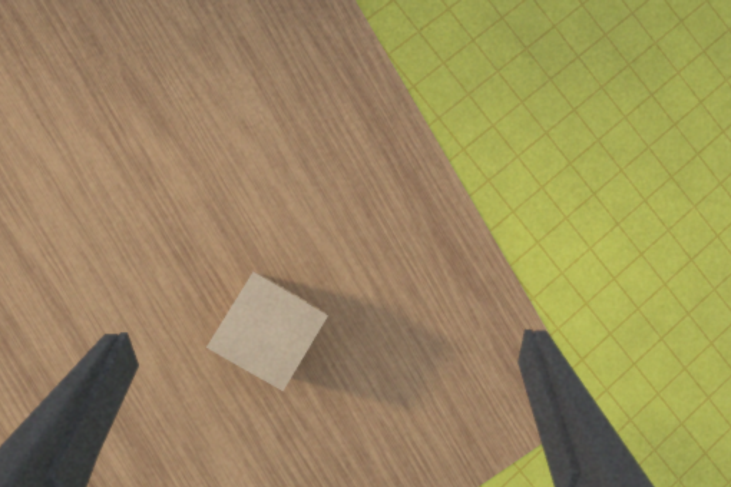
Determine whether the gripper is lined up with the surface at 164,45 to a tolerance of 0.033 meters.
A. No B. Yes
A
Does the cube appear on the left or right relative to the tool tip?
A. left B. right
A
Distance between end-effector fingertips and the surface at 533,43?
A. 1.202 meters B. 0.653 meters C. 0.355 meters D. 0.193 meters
D
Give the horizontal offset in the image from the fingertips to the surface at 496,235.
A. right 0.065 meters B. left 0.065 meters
A
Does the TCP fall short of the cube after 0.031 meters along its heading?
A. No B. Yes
B
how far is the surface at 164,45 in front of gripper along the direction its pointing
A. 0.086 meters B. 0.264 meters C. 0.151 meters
C
